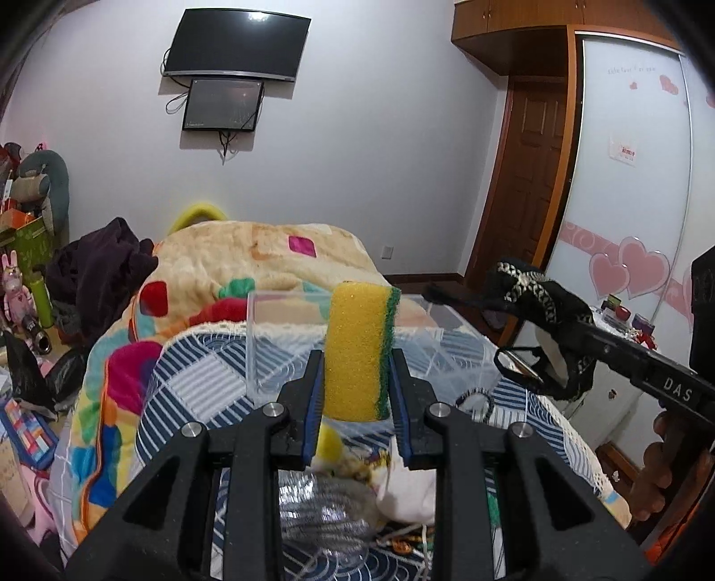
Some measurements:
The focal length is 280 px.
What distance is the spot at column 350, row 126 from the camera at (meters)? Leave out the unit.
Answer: 1.4
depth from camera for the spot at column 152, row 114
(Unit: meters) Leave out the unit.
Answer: 0.9
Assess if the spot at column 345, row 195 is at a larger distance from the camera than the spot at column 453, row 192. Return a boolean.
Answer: False
